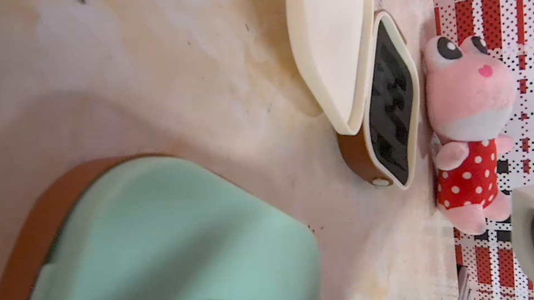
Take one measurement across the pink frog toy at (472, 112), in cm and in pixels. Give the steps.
Physical span ≈ 20.2 cm
Edge pixels: (469, 38), (478, 233)
Span in pixels = √((478 − 469)² + (233 − 38)²) = 195 px
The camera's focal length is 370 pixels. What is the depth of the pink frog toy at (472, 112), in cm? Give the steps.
Distance = focal length × physical span / span in pixels = 370 × 20.2 / 195 = 38.3 cm
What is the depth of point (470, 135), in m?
0.396
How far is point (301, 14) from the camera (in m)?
0.129
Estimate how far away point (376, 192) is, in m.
0.288
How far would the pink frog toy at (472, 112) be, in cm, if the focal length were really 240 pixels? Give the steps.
Distance = focal length × physical span / span in pixels = 240 × 20.2 / 195 = 24.9 cm
